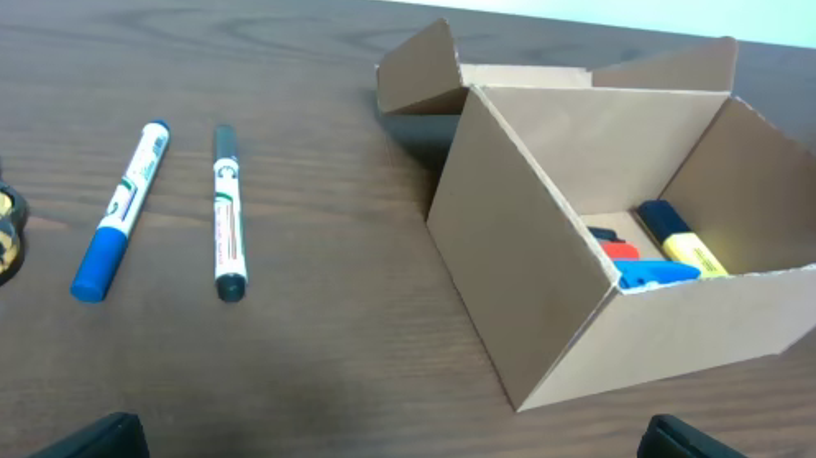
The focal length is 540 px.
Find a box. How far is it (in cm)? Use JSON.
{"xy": [583, 141], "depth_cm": 32.7}
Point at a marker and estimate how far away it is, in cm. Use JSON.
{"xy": [105, 253], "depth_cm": 26.2}
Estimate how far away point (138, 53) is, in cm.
41.5
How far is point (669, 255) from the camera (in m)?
0.358
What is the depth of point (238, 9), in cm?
50.1
